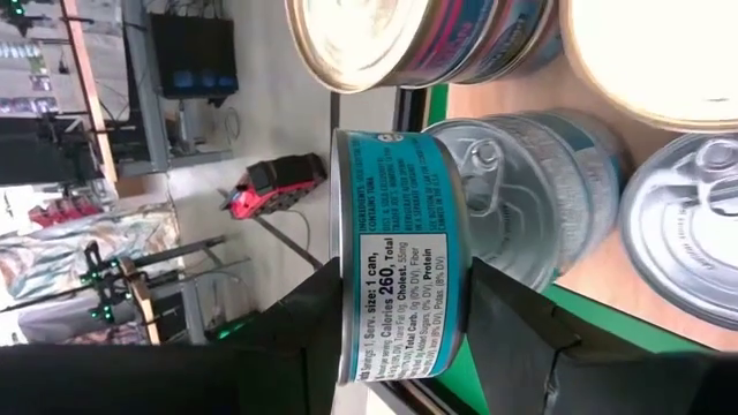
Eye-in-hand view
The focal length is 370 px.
the depth at point [250, 308] in meters? 3.13 metres
If I drew a straight line from point [250, 308] to point [5, 195], how long would it be in meters? 2.11 metres
Point [61, 27] is how far from the camera in meters? 2.12 metres
I need to know which is nearer the camera, point [276, 261] or the teal-labelled can @ [399, 273]. the teal-labelled can @ [399, 273]
